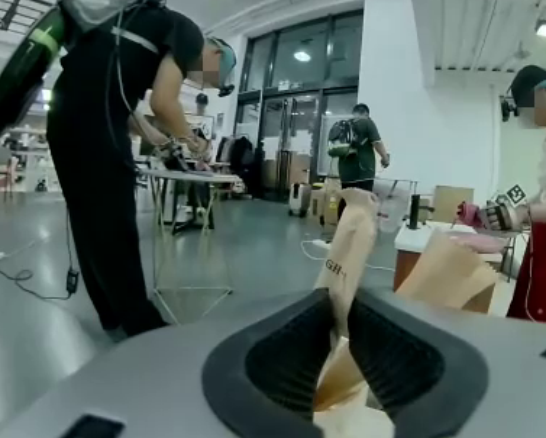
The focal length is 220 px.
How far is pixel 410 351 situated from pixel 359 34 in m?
4.99

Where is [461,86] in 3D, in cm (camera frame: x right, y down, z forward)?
(294.2, -212.2, 223.2)

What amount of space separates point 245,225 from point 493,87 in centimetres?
444.1

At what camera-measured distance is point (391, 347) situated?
7.3 centimetres

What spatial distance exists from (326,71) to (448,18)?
254.8cm

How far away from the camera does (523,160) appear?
1914 mm

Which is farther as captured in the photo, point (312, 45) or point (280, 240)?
point (312, 45)

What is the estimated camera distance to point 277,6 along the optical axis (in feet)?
11.73

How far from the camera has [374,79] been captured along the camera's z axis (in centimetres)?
298.8

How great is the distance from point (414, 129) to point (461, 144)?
820 mm

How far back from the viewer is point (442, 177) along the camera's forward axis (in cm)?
271.8

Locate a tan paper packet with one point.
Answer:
(354, 234)

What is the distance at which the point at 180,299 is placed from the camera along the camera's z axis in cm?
120.9

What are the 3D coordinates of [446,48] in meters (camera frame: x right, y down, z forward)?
(2.340, -2.424, 1.850)

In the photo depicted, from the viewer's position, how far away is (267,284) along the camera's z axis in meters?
1.47

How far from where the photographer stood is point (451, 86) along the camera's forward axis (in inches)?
91.61

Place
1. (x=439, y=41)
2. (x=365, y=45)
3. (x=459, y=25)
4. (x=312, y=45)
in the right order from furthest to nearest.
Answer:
(x=312, y=45), (x=365, y=45), (x=439, y=41), (x=459, y=25)

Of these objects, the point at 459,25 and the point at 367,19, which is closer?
the point at 459,25
